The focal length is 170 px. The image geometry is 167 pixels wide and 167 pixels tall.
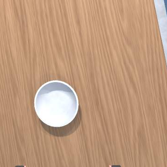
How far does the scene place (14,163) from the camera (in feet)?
1.088

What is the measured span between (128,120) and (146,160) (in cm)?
7.0

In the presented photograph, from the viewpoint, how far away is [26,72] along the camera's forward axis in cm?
32.9

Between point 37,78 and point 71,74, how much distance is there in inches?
2.65

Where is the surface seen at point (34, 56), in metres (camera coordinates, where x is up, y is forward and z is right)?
(0.053, 0.327, -0.096)

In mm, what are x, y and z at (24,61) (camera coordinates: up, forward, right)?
(44, 330, -116)

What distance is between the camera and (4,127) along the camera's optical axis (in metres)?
0.336

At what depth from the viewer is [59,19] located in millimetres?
320

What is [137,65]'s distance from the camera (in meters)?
0.298

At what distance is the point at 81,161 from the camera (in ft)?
1.021

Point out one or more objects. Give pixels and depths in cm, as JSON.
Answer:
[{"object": "bowl", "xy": [56, 103], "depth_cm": 31.5}]

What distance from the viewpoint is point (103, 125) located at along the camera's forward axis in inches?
12.04

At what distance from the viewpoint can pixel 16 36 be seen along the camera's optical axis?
33.3cm
